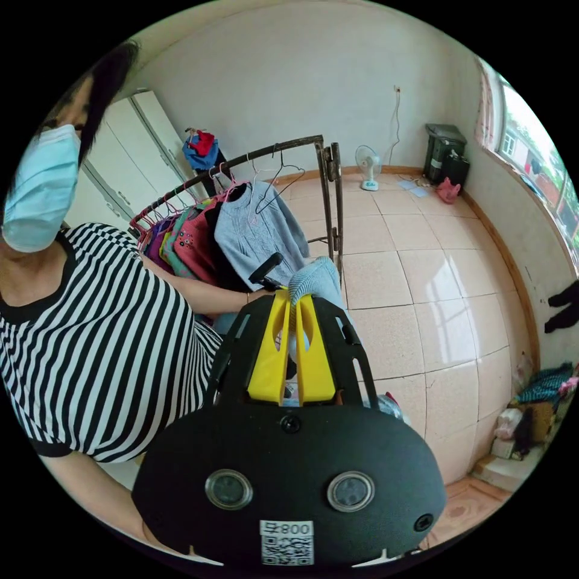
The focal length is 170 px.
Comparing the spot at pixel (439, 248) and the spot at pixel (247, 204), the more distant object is the spot at pixel (439, 248).
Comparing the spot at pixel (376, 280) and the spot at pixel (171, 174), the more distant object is the spot at pixel (171, 174).
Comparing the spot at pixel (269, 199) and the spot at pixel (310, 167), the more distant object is the spot at pixel (310, 167).
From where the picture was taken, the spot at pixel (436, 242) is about 1149 mm away.
